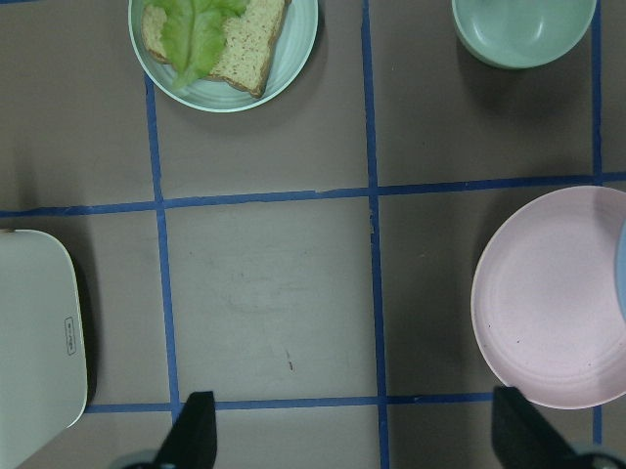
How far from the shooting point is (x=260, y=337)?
518mm

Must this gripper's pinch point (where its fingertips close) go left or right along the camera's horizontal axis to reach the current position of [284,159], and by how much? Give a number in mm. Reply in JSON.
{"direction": "left", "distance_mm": 47}

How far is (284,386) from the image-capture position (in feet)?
1.712

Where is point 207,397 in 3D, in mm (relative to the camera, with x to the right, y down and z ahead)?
(-33, 49, 139)

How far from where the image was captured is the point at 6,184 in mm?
520

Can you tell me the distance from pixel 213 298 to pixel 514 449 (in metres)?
0.425

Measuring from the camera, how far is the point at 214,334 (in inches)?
20.51

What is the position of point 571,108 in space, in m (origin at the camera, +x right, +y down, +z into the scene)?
(0.274, -0.136, 0.484)

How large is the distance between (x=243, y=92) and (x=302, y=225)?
15.7 cm

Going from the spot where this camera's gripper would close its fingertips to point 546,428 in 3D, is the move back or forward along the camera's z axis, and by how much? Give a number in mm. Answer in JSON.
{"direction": "back", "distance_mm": 42}

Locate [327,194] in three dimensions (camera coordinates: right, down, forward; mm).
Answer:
(13, -46, 503)

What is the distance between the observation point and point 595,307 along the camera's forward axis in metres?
0.491

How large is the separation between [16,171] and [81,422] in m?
0.304

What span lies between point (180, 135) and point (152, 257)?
142mm

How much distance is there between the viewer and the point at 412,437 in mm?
520

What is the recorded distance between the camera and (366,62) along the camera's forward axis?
0.490m

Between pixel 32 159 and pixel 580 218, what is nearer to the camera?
pixel 580 218

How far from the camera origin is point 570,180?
48.9 centimetres

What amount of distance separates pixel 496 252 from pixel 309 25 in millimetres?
306

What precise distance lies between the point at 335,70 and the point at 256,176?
0.471 feet

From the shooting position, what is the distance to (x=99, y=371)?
1.745 feet

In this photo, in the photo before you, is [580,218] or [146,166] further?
[146,166]

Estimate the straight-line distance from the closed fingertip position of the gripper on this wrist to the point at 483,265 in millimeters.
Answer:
339

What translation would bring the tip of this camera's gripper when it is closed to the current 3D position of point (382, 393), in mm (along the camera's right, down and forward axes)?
(64, 122, 357)
